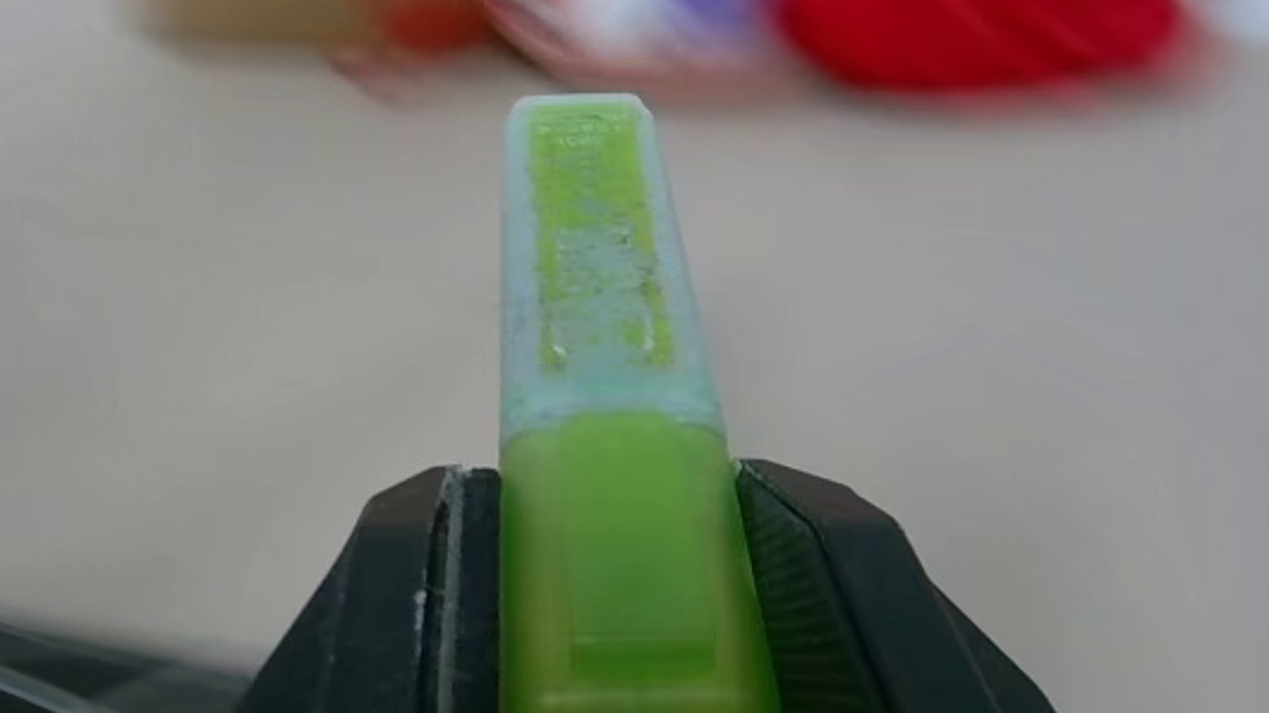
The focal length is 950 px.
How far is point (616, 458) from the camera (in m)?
0.089
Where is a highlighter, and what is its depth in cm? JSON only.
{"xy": [614, 427], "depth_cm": 9.3}
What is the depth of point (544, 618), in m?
0.078
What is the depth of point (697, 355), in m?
0.103
